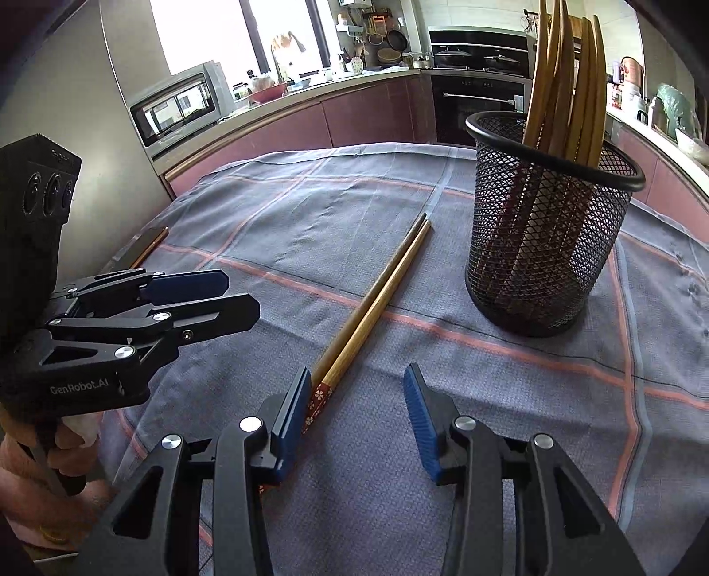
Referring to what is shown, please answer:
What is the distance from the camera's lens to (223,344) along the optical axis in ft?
0.50

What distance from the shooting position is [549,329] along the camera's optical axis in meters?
0.11

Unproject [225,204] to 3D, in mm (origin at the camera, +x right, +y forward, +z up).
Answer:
(-162, 293, 126)

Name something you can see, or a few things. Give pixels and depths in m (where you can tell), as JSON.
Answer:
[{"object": "microwave", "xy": [177, 107], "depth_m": 0.538}, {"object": "black mesh holder", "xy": [541, 248]}]

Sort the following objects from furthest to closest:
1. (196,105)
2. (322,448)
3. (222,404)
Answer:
(196,105), (222,404), (322,448)

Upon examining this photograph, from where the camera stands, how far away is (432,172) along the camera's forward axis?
240 millimetres

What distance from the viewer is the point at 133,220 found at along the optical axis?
16.11 inches

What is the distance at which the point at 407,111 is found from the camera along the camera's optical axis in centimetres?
153.5

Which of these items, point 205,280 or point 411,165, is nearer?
point 205,280

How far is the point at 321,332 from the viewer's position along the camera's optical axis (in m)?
0.15

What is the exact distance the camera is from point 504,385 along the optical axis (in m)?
0.10

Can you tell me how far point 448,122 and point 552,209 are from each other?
2.28 metres

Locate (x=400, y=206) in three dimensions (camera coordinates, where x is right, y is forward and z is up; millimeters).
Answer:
(37, 210, 81)

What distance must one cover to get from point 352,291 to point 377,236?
5.3cm

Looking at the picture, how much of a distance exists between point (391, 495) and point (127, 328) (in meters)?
0.12

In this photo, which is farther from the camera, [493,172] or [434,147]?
[434,147]

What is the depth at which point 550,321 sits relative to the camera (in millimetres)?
109

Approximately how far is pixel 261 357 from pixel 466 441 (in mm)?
114
